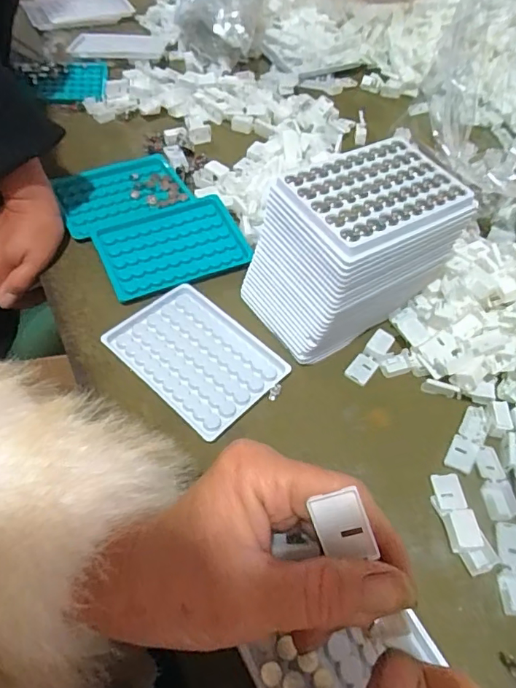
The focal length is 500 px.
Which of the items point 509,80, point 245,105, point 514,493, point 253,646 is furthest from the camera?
point 509,80

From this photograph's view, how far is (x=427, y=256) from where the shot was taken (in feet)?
1.272

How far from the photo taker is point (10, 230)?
445mm

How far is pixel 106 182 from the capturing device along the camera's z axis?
528mm

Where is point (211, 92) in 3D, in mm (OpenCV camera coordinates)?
(-60, -325, 648)

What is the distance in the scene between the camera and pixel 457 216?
0.369m

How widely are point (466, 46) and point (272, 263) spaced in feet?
1.825

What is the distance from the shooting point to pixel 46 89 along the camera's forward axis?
2.039ft

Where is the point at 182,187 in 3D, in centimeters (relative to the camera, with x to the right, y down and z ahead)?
(-8.1, -16.7, 53.5)

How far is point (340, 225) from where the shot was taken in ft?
1.102

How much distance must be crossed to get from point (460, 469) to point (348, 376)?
0.359 feet

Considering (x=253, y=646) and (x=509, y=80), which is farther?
(x=509, y=80)

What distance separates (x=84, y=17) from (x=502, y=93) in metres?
0.628

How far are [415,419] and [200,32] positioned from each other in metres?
0.613

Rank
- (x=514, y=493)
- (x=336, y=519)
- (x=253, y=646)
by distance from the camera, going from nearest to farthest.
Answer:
(x=336, y=519), (x=253, y=646), (x=514, y=493)

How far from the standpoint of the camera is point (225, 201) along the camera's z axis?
52.1cm

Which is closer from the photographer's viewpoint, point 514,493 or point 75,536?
point 75,536

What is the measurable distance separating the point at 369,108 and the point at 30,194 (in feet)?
1.656

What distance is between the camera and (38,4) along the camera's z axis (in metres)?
0.758

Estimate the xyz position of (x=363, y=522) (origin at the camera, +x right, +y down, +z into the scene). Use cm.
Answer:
(3.8, 6.5, 18.3)

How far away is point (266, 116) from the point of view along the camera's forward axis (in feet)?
2.029

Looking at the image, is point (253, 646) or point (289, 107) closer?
point (253, 646)

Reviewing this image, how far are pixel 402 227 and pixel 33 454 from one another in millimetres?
267
